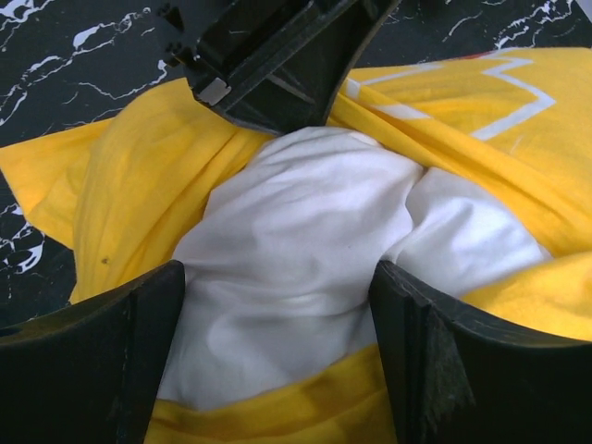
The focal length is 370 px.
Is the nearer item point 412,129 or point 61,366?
point 61,366

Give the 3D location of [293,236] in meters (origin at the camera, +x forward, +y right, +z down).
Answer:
(0.147, -0.001, 0.004)

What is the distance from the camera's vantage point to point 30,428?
0.217ft

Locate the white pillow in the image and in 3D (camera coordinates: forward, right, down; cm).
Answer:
(296, 223), at (14.9, 0.0, -0.1)

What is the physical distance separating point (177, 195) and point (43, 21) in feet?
0.879

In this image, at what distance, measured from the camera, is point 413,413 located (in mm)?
105

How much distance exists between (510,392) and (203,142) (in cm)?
15.8

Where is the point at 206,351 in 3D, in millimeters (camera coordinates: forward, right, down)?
(139, -34, 48)

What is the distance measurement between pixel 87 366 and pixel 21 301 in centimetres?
28.1

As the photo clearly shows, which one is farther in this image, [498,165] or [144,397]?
[498,165]

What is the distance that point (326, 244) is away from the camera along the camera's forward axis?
5.69 inches

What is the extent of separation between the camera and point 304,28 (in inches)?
4.41

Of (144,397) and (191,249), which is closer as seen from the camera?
(144,397)

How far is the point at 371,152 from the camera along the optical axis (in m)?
0.162

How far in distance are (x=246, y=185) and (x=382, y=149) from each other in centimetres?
6.5

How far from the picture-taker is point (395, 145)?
0.170 m

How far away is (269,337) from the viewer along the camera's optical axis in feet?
0.462

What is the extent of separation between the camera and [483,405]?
7.2 cm
